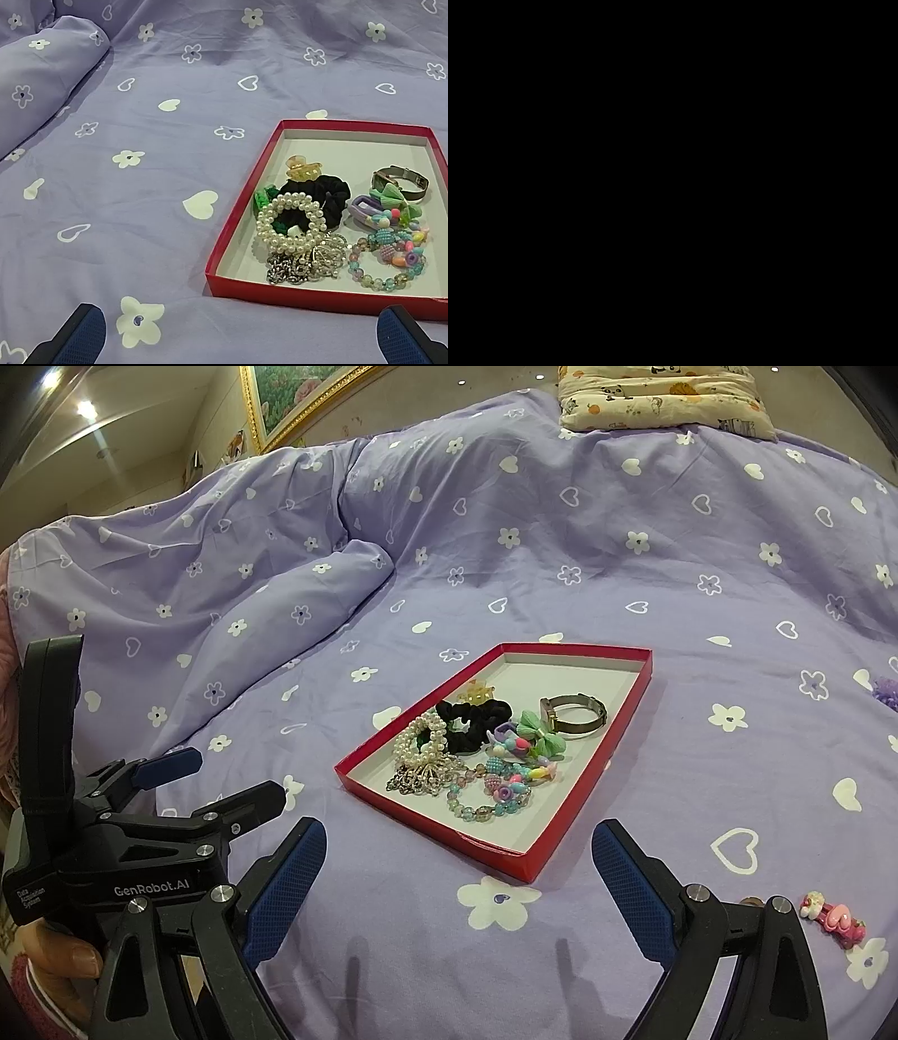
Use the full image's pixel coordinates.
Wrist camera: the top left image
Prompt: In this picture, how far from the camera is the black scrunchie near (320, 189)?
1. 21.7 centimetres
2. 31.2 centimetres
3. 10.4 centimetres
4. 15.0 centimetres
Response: 2. 31.2 centimetres

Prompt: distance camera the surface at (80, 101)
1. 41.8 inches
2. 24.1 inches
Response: 2. 24.1 inches

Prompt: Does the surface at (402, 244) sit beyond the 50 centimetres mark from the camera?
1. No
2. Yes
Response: 1. No

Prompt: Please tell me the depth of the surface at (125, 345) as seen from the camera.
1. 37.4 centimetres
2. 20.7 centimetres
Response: 2. 20.7 centimetres

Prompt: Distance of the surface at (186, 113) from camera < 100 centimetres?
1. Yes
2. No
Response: 1. Yes

